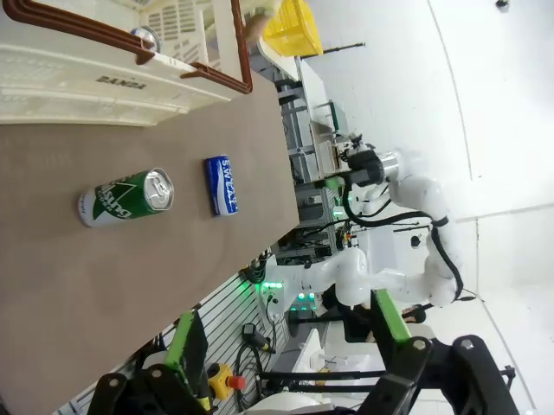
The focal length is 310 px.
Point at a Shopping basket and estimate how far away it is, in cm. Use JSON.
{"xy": [105, 82], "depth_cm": 26.7}
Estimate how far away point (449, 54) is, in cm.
379.5
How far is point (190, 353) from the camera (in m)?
0.117
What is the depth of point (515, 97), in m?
3.589
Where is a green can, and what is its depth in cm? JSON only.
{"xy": [125, 197], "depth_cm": 32.6}
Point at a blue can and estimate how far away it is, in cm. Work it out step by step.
Pixel: (222, 185)
Edge pixels: (215, 156), (225, 215)
Span in the image = sqrt((225 - 215)^2 + (215 - 156)^2) = 60 px
Physical span ≈ 12.9 cm
Depth = focal length * physical span / span in the image = 310 * 12.9 / 60 = 66.7 cm
